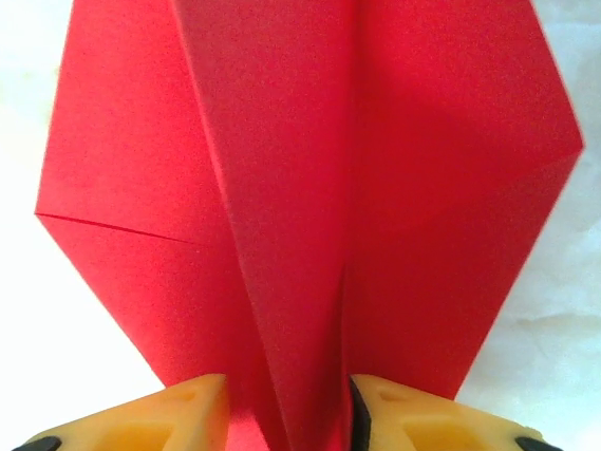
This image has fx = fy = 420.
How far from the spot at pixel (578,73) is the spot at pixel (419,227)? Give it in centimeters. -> Somewhere around 4.8 cm.
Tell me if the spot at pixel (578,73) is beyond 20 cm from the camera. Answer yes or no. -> No.
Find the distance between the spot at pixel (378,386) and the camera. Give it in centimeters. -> 8.2 cm or so.
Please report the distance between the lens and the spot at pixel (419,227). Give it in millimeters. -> Depth: 91 mm.
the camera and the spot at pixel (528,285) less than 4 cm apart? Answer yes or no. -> No.
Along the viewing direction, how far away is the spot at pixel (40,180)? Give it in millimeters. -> 95 mm or so.
